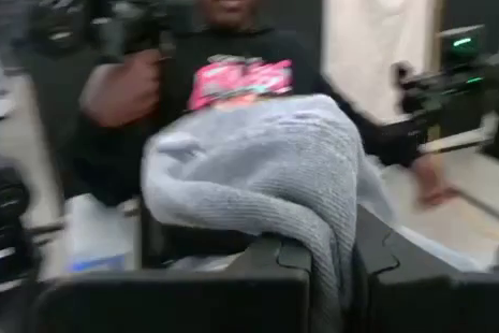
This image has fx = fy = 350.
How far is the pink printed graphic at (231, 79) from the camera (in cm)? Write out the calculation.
True span ≈ 19.3 cm
Opposite edges: (193, 84), (291, 72)
Apparent span = √((291 − 193)² + (84 − 72)²) = 99 px
Distance from the camera = focal length × true span ÷ apparent span = 350 × 19.3 ÷ 99 = 68.2 cm
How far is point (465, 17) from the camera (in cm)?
257.9
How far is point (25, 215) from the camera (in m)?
0.417
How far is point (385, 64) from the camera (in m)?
2.482
